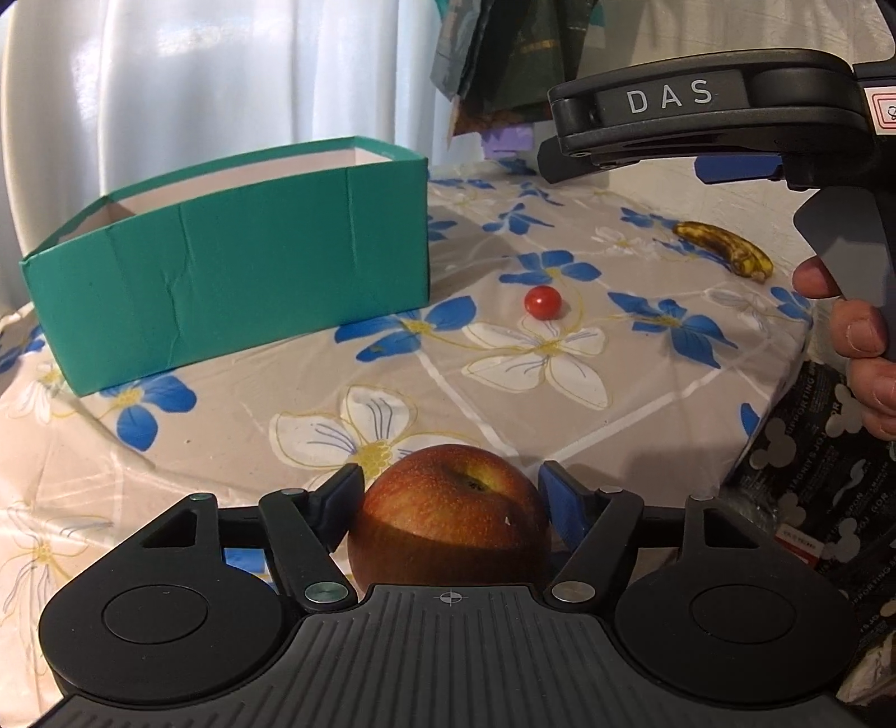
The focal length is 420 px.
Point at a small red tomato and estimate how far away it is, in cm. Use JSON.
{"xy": [542, 302], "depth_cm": 29.3}
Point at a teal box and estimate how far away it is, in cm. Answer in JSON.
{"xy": [244, 251], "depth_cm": 22.4}
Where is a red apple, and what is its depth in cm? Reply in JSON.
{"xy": [409, 527], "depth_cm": 10.0}
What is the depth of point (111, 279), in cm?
18.8
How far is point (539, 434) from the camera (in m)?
0.21
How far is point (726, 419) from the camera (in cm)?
21.5
